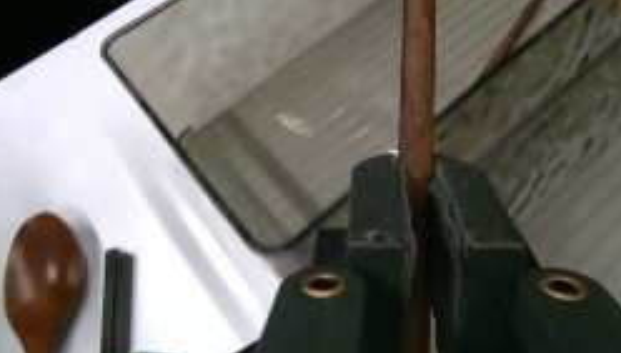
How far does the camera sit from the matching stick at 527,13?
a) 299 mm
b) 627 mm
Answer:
a
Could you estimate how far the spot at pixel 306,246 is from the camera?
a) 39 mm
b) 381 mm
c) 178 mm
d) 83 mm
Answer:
c
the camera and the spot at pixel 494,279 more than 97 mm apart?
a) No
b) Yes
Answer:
a
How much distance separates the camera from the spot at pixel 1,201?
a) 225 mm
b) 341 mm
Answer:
b
